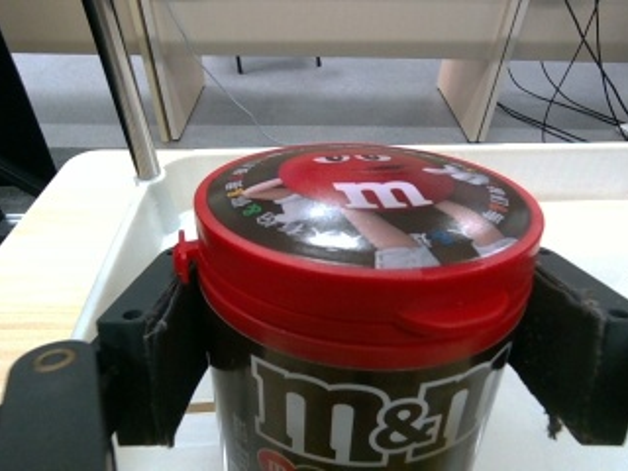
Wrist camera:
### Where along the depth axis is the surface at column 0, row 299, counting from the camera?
about 254 mm

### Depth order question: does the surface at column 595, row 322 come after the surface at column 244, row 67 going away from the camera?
no

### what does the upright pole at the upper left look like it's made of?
it looks like shiny metal.

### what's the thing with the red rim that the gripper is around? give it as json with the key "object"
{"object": "m&m's candy tub"}

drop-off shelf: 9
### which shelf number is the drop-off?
shelf 9

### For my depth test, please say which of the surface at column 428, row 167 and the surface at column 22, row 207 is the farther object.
the surface at column 22, row 207

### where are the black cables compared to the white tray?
behind it, at the upper right

